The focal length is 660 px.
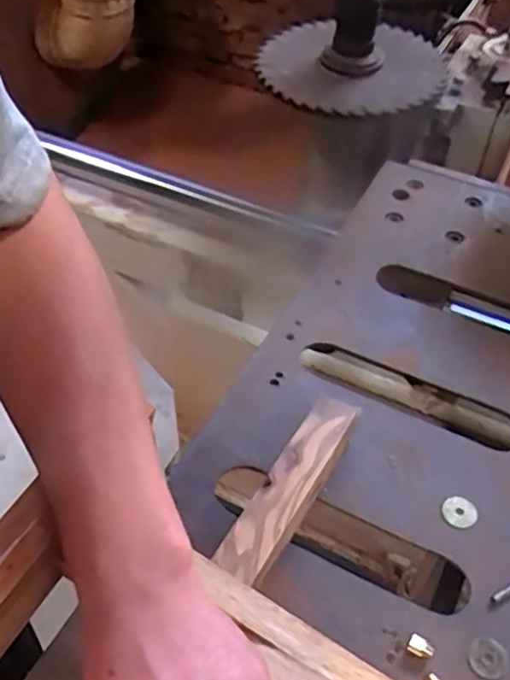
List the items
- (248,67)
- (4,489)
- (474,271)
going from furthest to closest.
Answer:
(248,67), (4,489), (474,271)

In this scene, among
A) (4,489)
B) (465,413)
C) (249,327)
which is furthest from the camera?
(4,489)

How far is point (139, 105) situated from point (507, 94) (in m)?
1.476

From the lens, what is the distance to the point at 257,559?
415mm

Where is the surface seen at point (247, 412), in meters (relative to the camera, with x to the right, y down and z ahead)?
(-0.006, 0.059, 0.538)

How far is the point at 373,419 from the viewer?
52.4 centimetres

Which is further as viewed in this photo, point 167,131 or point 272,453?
point 167,131

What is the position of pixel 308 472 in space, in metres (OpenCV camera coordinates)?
(0.037, 0.093, 0.458)

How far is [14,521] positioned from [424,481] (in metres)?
0.296

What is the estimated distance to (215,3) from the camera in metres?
2.113

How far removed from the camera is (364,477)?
0.498m

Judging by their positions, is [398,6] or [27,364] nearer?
[27,364]

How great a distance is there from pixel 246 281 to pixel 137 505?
60.8 cm

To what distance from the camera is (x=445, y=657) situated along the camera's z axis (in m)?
0.409

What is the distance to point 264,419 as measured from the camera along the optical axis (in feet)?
1.755

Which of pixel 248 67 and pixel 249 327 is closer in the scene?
pixel 249 327

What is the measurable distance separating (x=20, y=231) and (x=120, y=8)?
1565 millimetres

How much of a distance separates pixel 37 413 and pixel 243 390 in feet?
0.788

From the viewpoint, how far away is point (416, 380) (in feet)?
1.853

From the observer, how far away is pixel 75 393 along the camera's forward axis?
1.057 ft

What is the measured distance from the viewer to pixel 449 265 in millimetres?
671

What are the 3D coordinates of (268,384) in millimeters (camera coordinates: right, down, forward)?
(11, 38, 557)

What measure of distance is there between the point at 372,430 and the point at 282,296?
1.282ft
